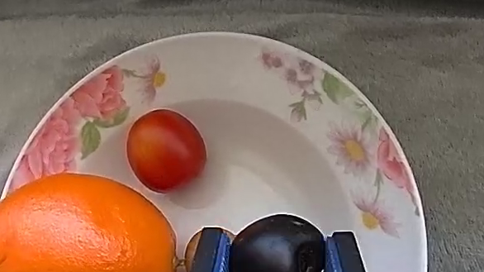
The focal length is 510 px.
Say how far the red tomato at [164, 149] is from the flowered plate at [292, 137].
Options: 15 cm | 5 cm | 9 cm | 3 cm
5 cm
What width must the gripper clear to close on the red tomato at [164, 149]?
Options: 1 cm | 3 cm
3 cm
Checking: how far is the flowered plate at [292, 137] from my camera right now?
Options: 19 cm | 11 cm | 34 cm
19 cm
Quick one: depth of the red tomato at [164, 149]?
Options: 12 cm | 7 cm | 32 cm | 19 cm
19 cm
